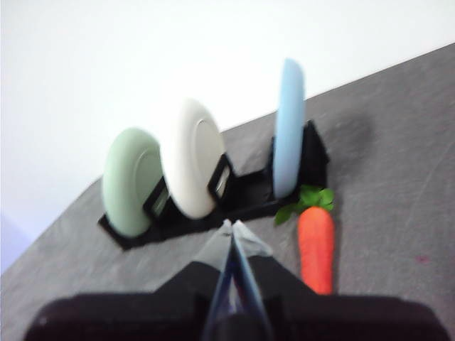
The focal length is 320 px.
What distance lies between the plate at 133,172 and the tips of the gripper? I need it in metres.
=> 0.428 m
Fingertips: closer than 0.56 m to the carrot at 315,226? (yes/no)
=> yes
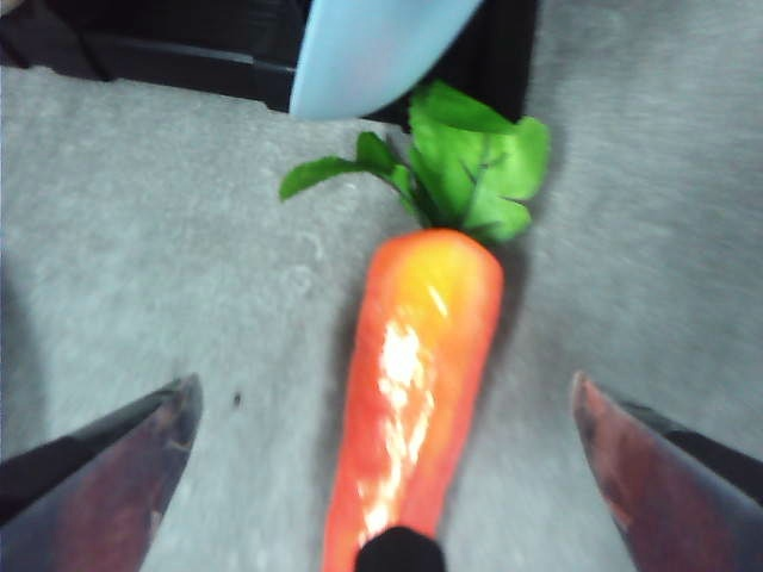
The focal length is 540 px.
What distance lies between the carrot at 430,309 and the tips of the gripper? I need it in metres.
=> 0.023 m
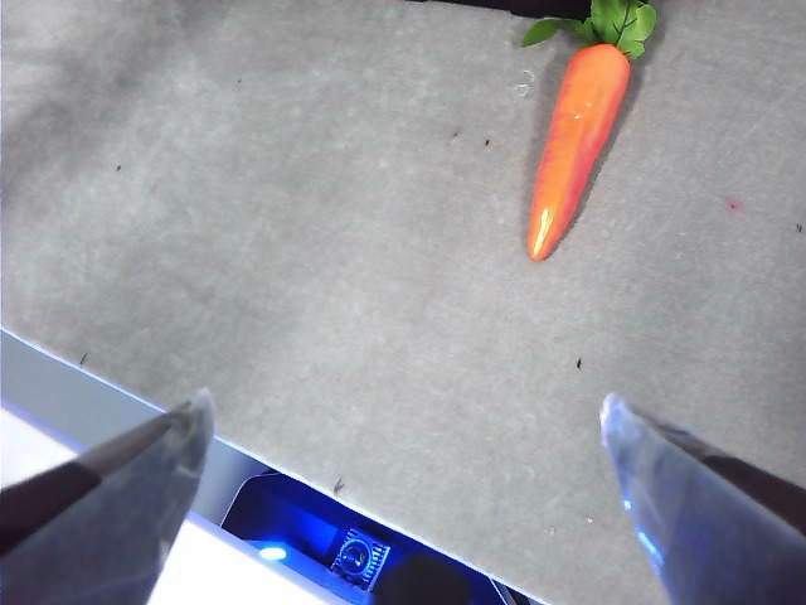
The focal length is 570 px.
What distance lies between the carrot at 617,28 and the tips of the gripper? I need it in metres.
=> 0.332 m
